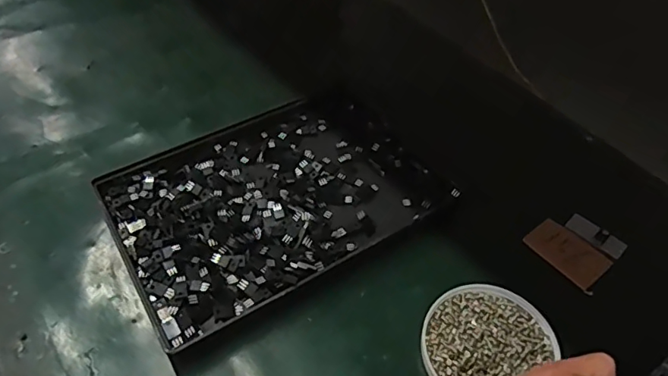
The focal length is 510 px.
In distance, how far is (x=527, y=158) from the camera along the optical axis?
28.94 inches

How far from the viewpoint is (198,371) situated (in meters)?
0.37

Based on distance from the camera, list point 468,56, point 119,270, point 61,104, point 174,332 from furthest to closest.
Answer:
point 468,56 → point 61,104 → point 119,270 → point 174,332

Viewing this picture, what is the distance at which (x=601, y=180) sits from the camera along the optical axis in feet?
2.31

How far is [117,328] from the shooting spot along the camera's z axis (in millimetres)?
394

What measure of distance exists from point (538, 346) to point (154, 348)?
28.9cm

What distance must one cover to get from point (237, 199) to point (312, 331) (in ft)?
0.49

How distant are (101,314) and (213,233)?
0.11m

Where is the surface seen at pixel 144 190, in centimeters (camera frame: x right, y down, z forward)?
(-17.4, 0.2, 46.8)

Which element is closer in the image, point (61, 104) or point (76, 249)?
point (76, 249)

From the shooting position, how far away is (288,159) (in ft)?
1.66

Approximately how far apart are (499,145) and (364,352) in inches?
17.79

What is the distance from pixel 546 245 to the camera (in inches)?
18.00

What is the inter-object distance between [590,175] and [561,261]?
0.32 m

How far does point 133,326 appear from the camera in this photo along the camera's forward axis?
0.40 metres

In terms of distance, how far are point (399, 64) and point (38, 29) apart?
1.578 feet

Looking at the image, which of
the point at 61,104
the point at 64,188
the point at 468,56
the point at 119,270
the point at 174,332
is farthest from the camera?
the point at 468,56

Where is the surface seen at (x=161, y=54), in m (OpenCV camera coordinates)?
(-0.202, -0.156, 0.596)

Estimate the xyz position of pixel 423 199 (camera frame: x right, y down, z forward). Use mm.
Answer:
(84, 11, 475)

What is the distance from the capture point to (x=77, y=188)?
1.632 feet

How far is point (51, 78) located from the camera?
590mm

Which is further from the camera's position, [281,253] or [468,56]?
[468,56]

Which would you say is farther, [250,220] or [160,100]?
[160,100]
